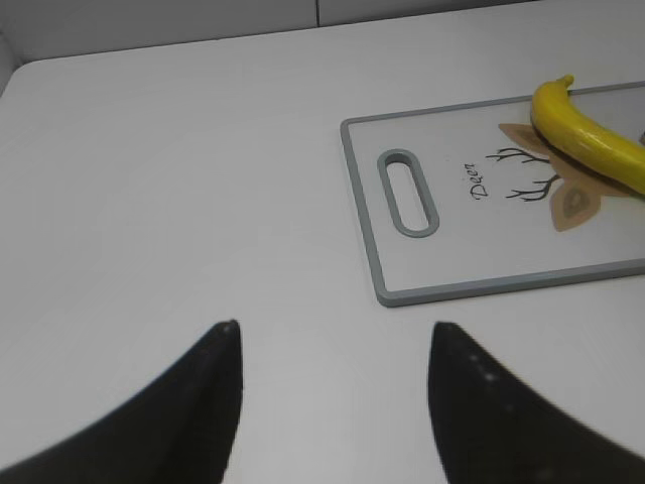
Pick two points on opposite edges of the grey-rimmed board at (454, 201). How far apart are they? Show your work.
Real span: about 22.6 cm
Opposite edges: (357, 214), (609, 181)
Apparent span = sqrt((609 - 357)^2 + (214 - 181)^2) = 254 px
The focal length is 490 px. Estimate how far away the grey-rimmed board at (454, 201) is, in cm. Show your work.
Distance = focal length * real span / apparent span = 490 * 22.6 / 254 = 43.6 cm
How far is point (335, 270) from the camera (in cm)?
40.9
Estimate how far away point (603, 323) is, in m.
0.37
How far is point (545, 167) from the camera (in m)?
0.46
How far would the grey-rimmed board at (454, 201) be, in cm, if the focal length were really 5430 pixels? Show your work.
Distance = focal length * real span / apparent span = 5430 * 22.6 / 254 = 483.1 cm
